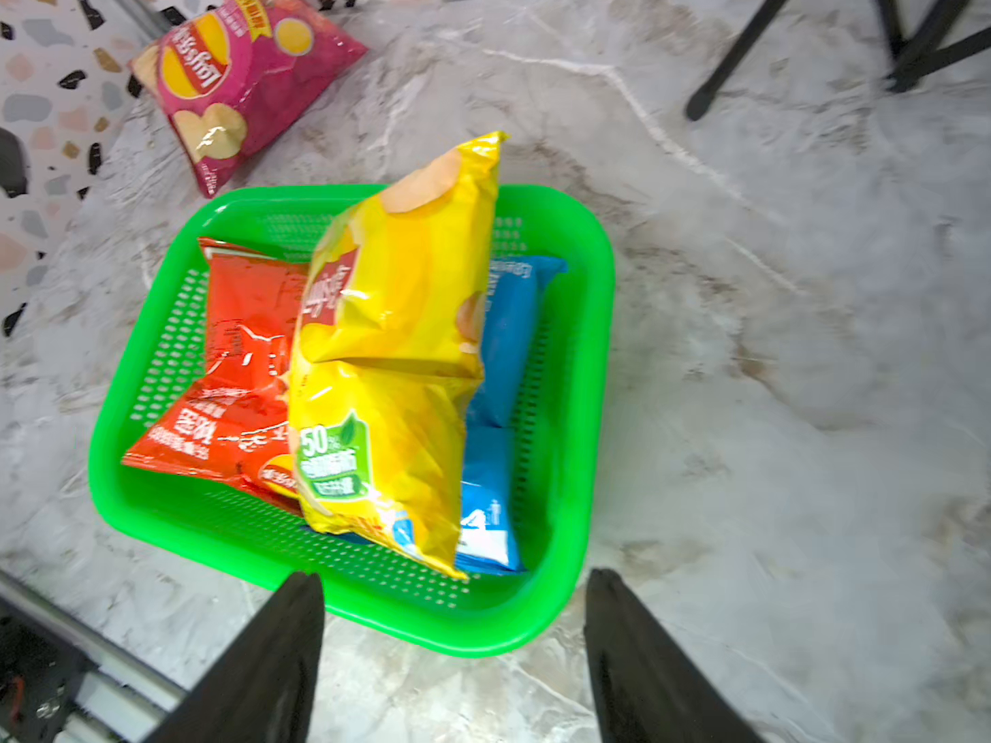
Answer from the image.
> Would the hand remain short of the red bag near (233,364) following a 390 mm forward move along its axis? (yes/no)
No
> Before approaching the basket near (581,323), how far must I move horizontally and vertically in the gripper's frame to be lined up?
Right 7.4 cm, down 3.0 cm
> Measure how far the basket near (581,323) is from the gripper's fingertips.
20.0 cm
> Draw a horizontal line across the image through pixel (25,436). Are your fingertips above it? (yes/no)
No
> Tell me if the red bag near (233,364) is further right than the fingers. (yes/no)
No
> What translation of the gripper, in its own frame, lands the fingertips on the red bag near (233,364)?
Left 17.3 cm, down 9.2 cm, forward 24.4 cm
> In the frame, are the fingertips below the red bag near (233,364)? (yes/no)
Yes
